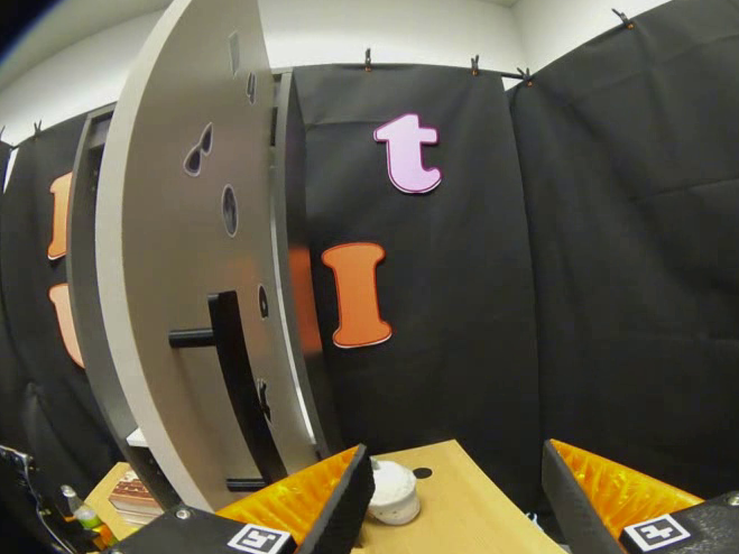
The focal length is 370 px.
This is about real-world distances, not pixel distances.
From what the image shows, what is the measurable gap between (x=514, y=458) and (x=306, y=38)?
207.8 centimetres

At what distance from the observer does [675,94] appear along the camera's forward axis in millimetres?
501

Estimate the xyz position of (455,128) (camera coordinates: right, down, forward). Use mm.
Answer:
(280, -600, 1150)

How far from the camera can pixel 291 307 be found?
50.7 cm

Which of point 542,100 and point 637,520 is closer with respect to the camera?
point 637,520

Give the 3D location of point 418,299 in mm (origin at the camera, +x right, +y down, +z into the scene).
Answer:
(152, 81, 1104)

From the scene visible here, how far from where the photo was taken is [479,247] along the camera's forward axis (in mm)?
1122

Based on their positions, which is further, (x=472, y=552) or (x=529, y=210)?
(x=529, y=210)

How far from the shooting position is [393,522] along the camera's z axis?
59.3 centimetres

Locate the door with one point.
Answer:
[179, 243]

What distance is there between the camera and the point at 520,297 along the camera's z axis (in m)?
1.13

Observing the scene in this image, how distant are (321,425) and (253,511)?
466 millimetres

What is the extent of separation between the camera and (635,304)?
2.370 feet

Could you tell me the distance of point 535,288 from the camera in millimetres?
1141

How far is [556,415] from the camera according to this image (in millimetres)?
1021

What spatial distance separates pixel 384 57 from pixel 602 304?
52.21 inches

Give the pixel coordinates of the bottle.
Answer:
(84,516)

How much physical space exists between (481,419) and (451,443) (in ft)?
0.60

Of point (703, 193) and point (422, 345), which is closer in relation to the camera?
point (703, 193)
